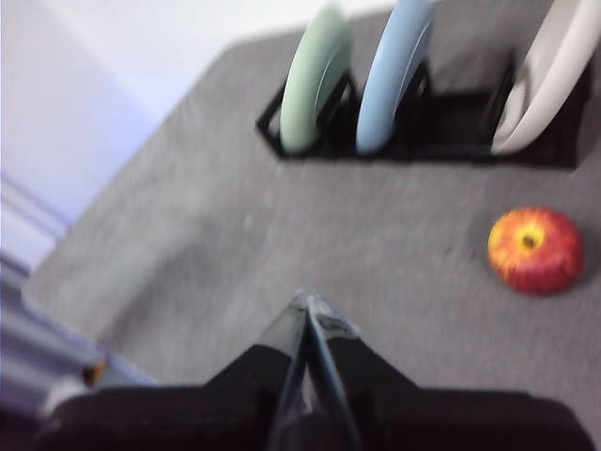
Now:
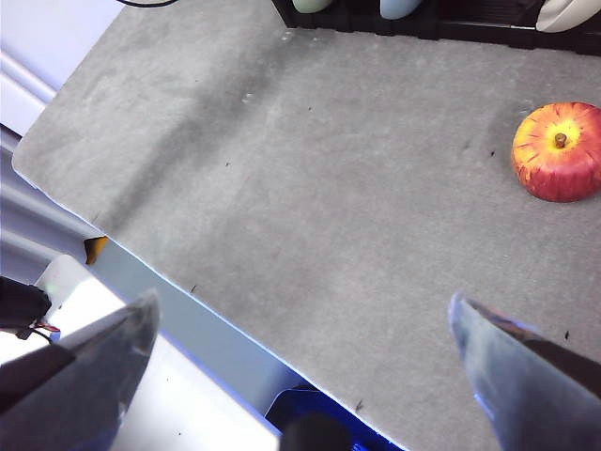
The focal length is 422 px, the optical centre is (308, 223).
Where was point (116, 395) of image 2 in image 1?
on the gripper
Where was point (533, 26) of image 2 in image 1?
[489, 150]
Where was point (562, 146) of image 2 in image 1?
[531, 246]
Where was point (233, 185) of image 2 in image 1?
[236, 301]
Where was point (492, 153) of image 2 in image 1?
[472, 255]
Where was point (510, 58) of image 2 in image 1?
[475, 175]
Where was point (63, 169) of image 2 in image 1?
[70, 298]
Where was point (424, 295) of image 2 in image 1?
hidden
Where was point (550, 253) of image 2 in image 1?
[541, 344]
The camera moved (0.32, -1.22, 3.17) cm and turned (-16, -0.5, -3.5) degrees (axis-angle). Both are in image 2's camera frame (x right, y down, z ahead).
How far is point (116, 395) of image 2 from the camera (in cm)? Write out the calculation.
Same point in image 1: it moves with the camera, so can't triangulate
Depth by eye ≈ 10.6 cm
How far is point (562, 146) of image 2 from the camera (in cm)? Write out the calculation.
Same point in image 1: (531, 246)
Lens distortion: small
With the camera's turn undone = (531, 246) rotated by (16, 0.5, 3.5) degrees = (542, 141)
Parallax in x = 542 - 562 = -20 px
Pixels from centre = 542 - 308 = 234 px
Depth = (focal length × move right - pixels from centre × move ahead) / parallax = (422 × 0.32 - 234 × 3.17) / (-20) = (135.04 - 741.78) / (-20) = -606.74 / (-20) = 30.3 cm
